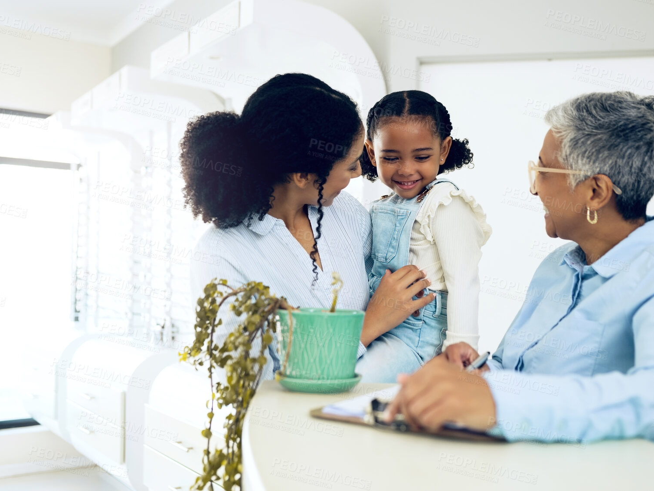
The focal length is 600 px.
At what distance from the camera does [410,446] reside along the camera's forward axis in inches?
26.5

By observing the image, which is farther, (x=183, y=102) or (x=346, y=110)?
(x=183, y=102)

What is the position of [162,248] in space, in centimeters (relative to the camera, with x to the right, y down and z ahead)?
(-96, 2, 355)

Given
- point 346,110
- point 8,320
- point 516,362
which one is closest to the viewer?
point 516,362

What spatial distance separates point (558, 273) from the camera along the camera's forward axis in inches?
48.0

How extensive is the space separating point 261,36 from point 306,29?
16 cm

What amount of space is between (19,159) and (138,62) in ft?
3.89

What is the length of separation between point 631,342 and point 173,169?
2.78 metres

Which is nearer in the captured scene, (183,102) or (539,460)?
(539,460)

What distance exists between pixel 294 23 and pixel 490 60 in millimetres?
781

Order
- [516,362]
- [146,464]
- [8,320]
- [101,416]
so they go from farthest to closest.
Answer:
[8,320]
[101,416]
[146,464]
[516,362]

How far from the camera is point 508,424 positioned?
675 millimetres

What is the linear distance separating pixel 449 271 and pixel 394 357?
24 centimetres

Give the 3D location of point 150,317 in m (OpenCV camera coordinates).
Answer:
(-1.03, 0.42, 3.55)

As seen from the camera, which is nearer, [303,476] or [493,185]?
[303,476]

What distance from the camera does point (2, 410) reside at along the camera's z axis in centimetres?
444

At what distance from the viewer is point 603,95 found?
1068 millimetres

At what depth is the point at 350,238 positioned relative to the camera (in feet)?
5.02

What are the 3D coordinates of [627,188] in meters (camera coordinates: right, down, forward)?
(0.53, -0.10, 1.05)

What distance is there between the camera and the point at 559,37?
2085 mm

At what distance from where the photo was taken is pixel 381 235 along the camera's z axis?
1.57 m

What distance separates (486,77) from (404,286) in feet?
4.07

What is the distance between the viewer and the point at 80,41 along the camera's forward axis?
477cm
